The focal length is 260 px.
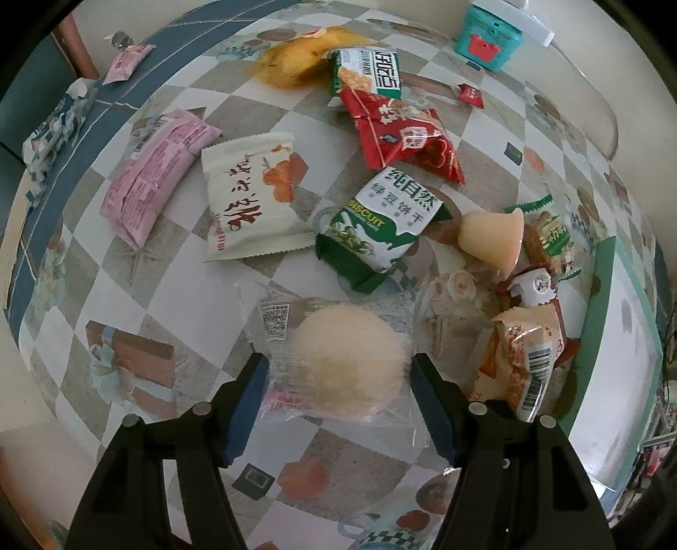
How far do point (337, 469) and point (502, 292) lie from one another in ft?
0.57

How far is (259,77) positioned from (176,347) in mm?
274

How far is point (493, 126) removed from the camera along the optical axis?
212mm

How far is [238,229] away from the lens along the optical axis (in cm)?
15.1

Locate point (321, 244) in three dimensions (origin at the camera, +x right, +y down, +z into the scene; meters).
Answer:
(-0.010, -0.028, 0.157)

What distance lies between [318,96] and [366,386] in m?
0.25

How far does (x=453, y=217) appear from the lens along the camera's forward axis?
184 mm

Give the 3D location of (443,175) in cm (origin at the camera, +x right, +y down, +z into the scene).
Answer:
(8.7, -9.4, 18.6)

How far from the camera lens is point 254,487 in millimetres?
135

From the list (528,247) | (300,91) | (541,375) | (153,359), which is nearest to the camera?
(541,375)

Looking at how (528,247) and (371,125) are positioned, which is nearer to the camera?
(371,125)

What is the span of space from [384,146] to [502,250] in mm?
104

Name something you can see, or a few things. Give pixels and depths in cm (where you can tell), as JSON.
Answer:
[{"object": "red packet", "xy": [402, 131], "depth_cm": 15.2}, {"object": "pink packet", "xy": [157, 169], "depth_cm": 13.9}, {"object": "clear-wrapped round pale bun", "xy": [347, 364]}, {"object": "small candy", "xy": [127, 64]}, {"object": "green biscuit pack", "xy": [381, 224], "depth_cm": 14.5}, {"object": "cream packet", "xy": [254, 195], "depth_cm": 15.3}]

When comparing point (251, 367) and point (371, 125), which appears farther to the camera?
point (371, 125)

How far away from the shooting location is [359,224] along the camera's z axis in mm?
145

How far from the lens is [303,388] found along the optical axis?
12.2 centimetres

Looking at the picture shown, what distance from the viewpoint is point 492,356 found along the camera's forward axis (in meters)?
0.10

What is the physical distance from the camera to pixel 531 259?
176 millimetres
